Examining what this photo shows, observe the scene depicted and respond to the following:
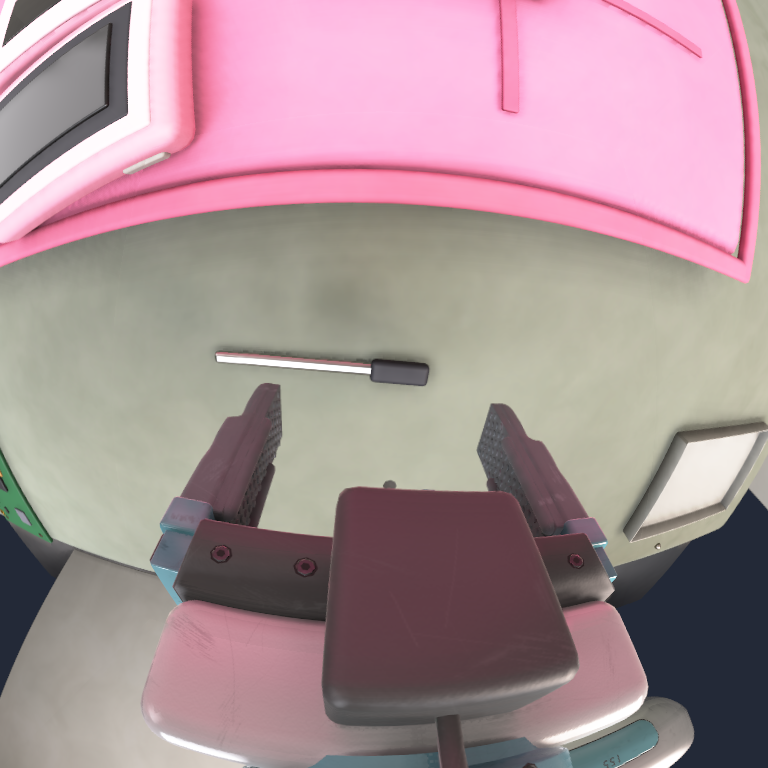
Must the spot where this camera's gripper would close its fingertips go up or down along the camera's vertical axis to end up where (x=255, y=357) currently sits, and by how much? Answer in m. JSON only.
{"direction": "up", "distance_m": 0.032}

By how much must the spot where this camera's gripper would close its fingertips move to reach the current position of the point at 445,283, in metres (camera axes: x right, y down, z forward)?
(0.034, -0.073, 0.029)

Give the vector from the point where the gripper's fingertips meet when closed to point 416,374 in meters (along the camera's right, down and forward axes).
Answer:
(0.019, -0.022, 0.045)

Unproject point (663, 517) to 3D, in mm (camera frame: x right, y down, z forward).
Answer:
(342, 163, 305)

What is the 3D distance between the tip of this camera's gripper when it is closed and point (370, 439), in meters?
0.08

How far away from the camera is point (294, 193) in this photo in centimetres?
12.7

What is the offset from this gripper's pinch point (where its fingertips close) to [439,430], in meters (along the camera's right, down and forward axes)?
(0.037, 0.015, 0.074)

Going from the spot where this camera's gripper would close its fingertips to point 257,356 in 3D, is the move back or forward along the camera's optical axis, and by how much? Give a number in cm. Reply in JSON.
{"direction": "forward", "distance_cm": 4.0}

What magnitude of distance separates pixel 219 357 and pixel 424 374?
0.12 meters

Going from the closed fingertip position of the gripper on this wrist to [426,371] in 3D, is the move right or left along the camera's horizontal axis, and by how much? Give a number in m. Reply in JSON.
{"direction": "right", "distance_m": 0.024}

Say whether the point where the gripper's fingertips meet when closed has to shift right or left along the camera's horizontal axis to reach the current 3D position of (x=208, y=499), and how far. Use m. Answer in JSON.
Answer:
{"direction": "left", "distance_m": 0.048}

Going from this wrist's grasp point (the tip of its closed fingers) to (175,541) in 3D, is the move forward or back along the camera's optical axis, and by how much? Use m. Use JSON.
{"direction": "back", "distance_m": 0.089}

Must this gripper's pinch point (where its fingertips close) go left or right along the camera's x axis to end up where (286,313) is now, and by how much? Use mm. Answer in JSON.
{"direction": "left", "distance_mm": 56}

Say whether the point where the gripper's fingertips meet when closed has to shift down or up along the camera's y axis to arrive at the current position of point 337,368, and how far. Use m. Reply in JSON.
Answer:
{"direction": "up", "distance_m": 0.026}

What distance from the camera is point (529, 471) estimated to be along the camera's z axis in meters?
0.11

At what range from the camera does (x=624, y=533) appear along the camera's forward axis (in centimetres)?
30.3

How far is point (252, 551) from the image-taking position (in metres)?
0.06

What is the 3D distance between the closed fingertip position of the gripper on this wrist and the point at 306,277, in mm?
90
